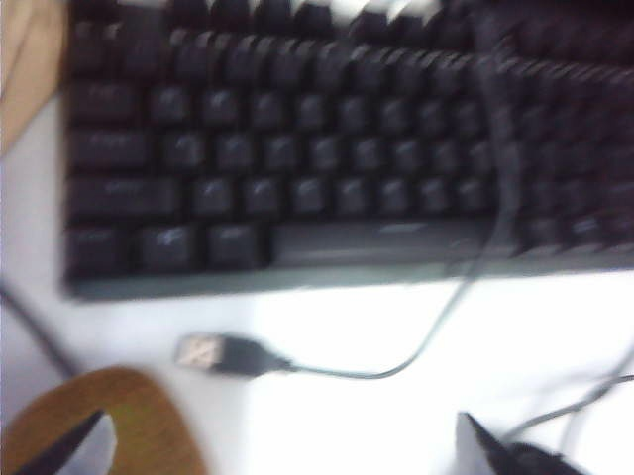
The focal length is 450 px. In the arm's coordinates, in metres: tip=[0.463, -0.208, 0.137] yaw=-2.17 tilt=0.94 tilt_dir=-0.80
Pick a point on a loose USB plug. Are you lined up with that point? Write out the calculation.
Loose USB plug: at (220, 354)
Spot straight below the gripper: (235, 424)
Gap right in the picture ≈ -0.010 m
Gap up in the picture ≈ 0.026 m
Picture right, in the arm's axes = (cos(yaw), sin(yaw)) = (cos(-2.17), sin(-2.17)) = (-0.564, -0.826)
Picture up, in the arm's axes = (-sin(yaw), cos(yaw)) = (0.826, -0.564)
Move = gap right · picture right + gap up · picture up = -0.010 · (-0.564, -0.826) + 0.026 · (0.826, -0.564) = (0.027, -0.006) m
Goal = tip + move = (0.463, -0.208) + (0.027, -0.006) = (0.490, -0.214) m
Distance to move = √(0.027² + (-0.006)²) = 0.028 m
Lined up (within 0.02 m)? 0.028 ≥ 0.02, so no
